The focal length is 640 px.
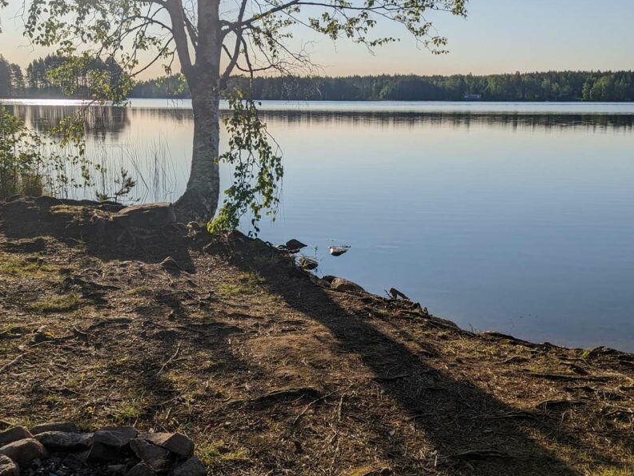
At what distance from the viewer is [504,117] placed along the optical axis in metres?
71.0

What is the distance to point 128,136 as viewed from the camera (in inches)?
1405

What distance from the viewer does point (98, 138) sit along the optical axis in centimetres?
3255

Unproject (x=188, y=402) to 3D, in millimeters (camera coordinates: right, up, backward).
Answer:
(-955, -1224, -4797)

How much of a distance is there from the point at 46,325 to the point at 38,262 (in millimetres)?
2529

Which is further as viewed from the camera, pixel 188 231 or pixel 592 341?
pixel 188 231

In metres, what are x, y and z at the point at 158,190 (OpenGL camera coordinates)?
(-4.77, 1.43, -19.34)

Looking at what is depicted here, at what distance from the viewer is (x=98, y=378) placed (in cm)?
515

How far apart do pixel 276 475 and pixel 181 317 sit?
307cm

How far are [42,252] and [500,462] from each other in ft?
23.2

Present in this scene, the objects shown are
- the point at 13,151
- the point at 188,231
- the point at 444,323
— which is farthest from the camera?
the point at 13,151

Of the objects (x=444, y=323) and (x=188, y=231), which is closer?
(x=444, y=323)

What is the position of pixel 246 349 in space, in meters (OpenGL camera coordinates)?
(-0.64, -1.02, -5.89)

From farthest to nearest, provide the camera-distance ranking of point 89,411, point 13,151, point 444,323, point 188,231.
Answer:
point 13,151
point 188,231
point 444,323
point 89,411

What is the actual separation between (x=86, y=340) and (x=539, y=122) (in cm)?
5921

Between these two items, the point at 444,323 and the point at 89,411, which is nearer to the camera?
the point at 89,411

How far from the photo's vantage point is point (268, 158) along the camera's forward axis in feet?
30.5

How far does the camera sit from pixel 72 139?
12223 millimetres

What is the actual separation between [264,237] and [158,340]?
357 inches

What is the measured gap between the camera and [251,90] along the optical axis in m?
11.3

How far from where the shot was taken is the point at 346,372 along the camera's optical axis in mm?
5404

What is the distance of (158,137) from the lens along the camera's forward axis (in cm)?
3597

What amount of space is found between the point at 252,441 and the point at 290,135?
37963mm
